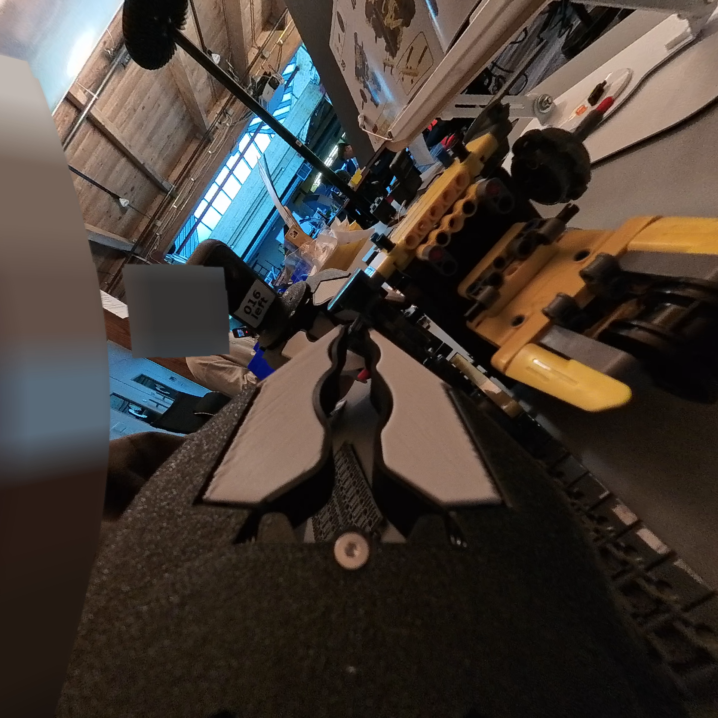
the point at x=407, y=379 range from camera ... 3.9 in
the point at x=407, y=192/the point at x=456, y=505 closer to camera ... the point at x=456, y=505
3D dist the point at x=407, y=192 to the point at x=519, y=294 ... 27.4 in
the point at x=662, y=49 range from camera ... 9.8 in
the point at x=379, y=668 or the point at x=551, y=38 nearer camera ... the point at x=379, y=668
